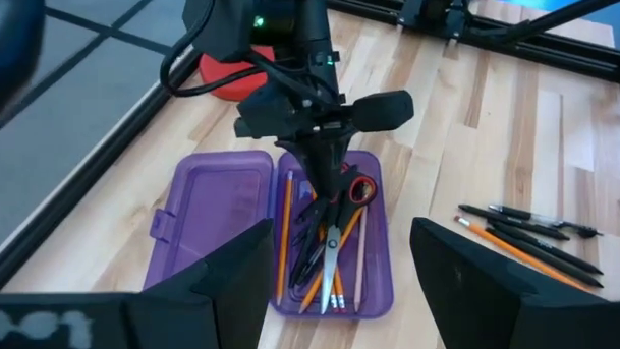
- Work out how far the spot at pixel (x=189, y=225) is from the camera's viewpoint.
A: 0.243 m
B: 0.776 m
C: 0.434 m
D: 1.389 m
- C
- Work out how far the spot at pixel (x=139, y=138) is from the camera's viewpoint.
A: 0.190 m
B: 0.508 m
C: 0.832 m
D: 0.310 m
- B
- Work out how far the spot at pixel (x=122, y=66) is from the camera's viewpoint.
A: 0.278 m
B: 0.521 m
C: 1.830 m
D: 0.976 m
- C
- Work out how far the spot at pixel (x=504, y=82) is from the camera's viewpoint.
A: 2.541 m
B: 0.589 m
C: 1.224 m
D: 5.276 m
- B
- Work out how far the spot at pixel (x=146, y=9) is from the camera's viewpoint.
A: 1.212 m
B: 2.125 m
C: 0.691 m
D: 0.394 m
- B
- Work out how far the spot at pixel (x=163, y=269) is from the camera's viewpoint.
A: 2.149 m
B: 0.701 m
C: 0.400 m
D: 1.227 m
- C
